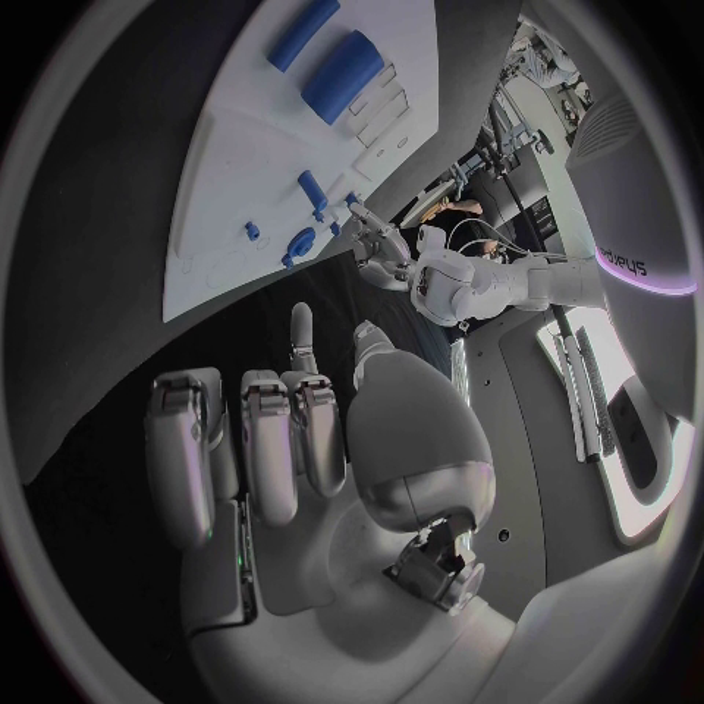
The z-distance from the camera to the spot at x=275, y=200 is 18.0 cm.
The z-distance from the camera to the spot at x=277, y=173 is 15.0 cm.
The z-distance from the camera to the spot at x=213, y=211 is 12.9 cm.
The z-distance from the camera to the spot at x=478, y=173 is 116.4 cm.
